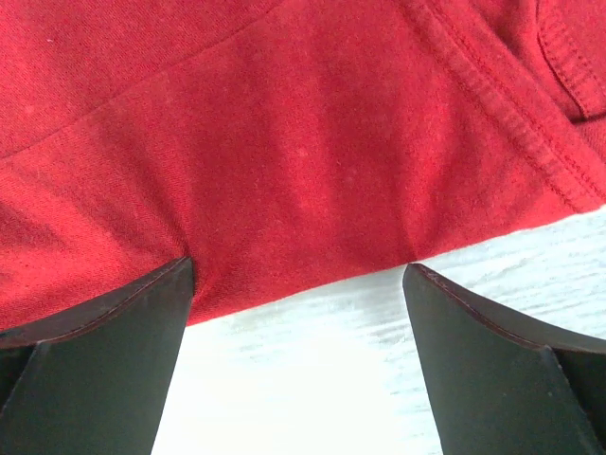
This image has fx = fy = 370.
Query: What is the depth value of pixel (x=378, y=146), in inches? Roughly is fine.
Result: That's 5 inches.
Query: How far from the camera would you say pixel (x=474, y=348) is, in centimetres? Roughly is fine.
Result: That's 9 centimetres.
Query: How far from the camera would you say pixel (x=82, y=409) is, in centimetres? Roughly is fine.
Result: It's 8 centimetres away.
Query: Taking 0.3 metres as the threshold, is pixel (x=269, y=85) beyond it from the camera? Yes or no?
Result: no
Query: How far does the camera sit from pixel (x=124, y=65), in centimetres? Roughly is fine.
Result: Pixel (x=124, y=65) sits about 12 centimetres away.
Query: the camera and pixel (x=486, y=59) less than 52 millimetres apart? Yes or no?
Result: no
